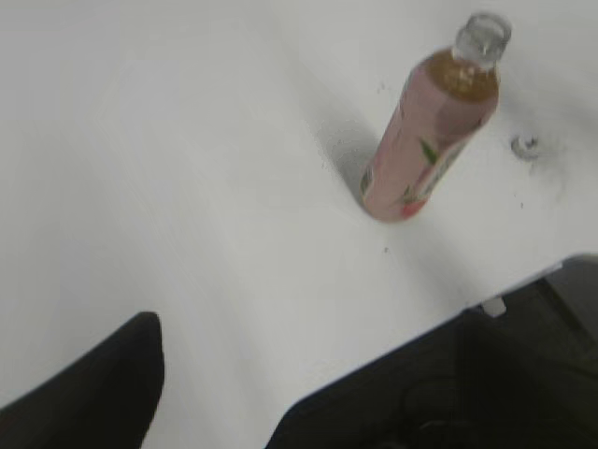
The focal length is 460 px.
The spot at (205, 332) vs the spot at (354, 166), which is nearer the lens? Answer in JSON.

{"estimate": "spot at (205, 332)"}

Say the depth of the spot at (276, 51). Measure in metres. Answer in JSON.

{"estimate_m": 0.541}

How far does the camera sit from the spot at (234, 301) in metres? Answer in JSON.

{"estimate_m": 0.385}

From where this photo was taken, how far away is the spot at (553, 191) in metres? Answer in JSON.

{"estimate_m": 0.478}

